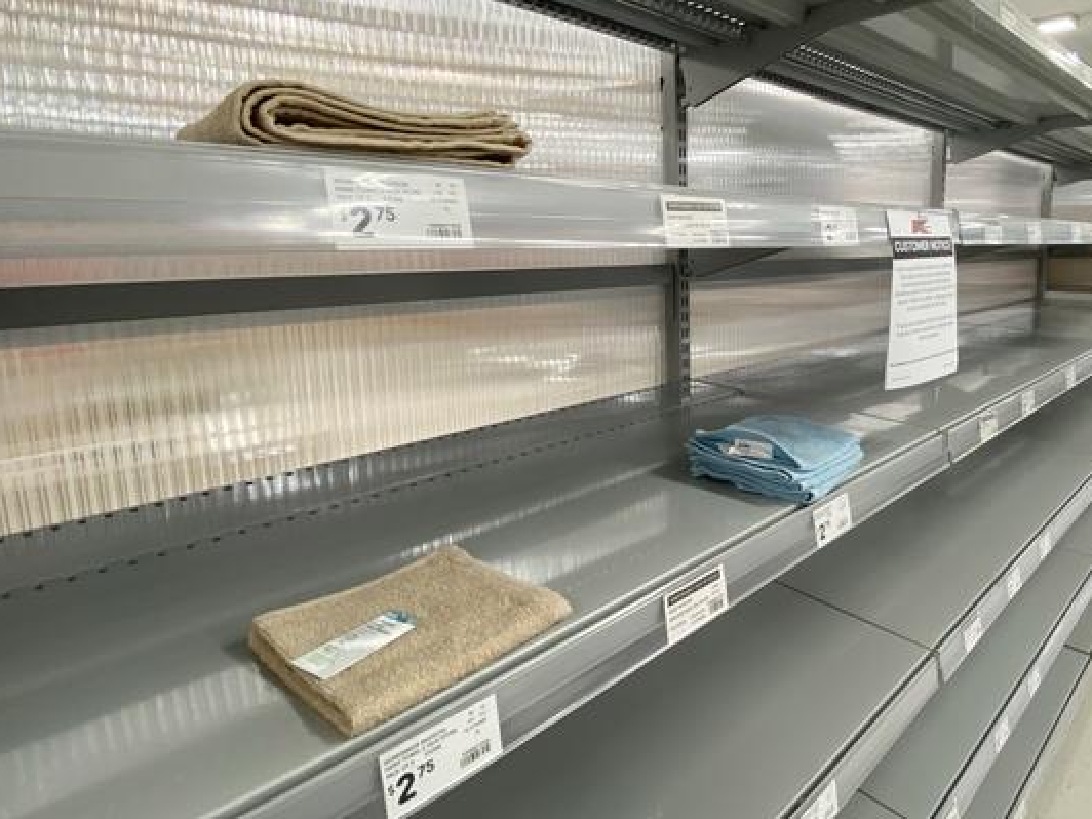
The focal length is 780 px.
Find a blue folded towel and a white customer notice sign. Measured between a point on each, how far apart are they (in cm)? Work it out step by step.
Blue folded towel: pixel (776, 456), depth ≈ 109.6 cm
White customer notice sign: pixel (922, 298), depth ≈ 129.7 cm
Difference across the image ≈ 35.7 cm
Depth difference = 129.7 − 109.6 = 20.1 cm
Total distance = √(difference across the image² + depth difference²) = √(35.7² + 20.1²) = 41.0 cm
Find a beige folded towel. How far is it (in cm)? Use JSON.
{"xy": [356, 126], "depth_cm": 71.7}
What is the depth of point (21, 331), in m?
0.897
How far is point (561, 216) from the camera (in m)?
0.769
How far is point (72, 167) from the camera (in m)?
0.552
